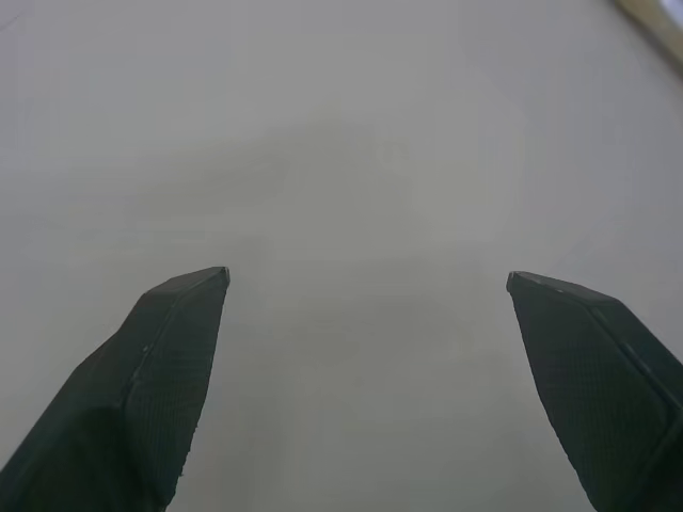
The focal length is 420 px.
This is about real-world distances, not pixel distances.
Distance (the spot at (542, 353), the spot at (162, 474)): 7.4 cm
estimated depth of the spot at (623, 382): 6.3 cm
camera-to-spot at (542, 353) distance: 8.6 cm
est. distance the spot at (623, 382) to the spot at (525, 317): 3.1 cm
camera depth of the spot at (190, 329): 7.6 cm
